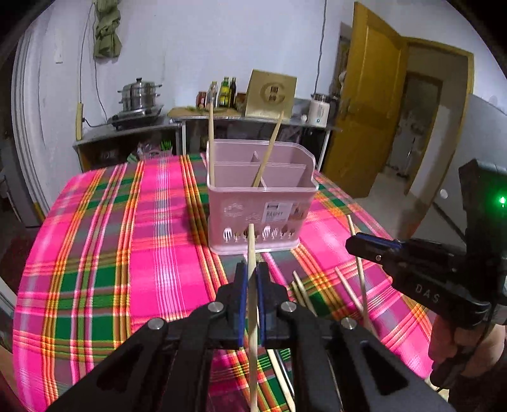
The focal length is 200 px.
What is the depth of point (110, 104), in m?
1.029
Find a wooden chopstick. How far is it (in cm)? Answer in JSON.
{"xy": [257, 175], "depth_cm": 26.0}
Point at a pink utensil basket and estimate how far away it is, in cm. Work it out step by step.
Position in the image: (277, 206)
Opposite edges: (208, 197), (313, 197)
Span in pixels = 313 − 208 = 105 px
Real span ≈ 13.5 cm
Distance = focal length × real span ÷ span in pixels = 200 × 13.5 ÷ 105 = 25.7 cm
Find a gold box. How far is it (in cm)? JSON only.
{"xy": [270, 93], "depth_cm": 98.7}
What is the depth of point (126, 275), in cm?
22.5
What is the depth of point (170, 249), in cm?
27.4
